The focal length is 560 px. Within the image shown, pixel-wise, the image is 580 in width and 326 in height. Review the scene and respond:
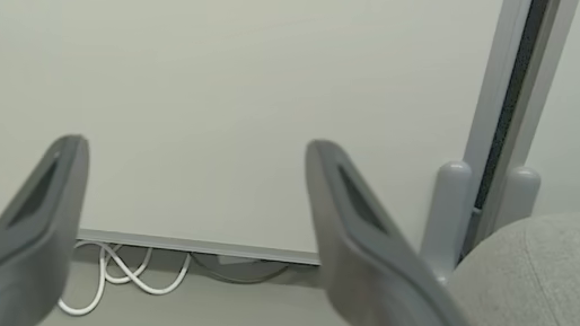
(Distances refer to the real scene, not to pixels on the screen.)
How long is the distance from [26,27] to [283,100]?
32.7 centimetres

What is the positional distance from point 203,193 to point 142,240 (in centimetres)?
12.5

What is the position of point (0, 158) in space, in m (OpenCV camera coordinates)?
(-0.400, -0.005, 0.713)

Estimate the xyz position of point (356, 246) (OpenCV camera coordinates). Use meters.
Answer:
(0.009, 0.012, 0.083)

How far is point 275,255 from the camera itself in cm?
79.2

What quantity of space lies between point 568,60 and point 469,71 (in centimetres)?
10.4

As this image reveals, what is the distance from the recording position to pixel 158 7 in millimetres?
613

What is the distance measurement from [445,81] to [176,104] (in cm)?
31.9

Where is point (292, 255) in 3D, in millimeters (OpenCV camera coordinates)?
(0, 129, 791)

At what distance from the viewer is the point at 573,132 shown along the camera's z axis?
0.699 meters

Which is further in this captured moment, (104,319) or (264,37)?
(104,319)

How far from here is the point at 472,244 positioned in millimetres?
776

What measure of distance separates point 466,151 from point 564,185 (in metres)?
0.132

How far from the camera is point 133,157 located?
71.2 centimetres

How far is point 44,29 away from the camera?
0.624 meters

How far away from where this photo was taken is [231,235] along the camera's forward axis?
30.46 inches

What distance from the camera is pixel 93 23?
0.621 m

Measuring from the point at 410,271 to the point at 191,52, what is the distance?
23.44 inches

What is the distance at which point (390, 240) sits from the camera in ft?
0.279
